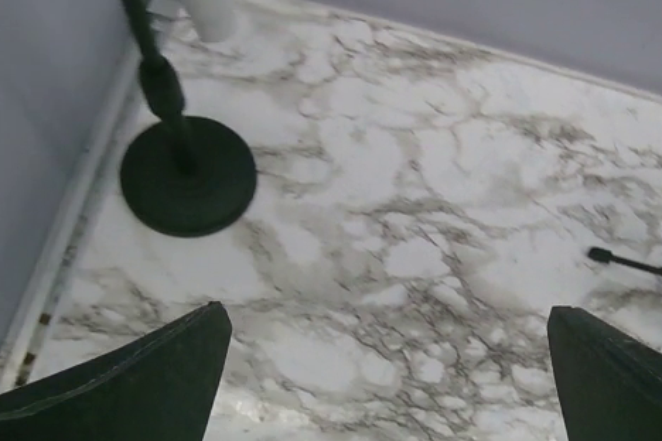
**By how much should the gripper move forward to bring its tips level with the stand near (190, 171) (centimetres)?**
26.1

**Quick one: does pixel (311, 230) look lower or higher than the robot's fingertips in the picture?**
higher

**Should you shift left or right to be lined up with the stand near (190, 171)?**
left

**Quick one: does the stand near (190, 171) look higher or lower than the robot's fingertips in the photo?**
higher

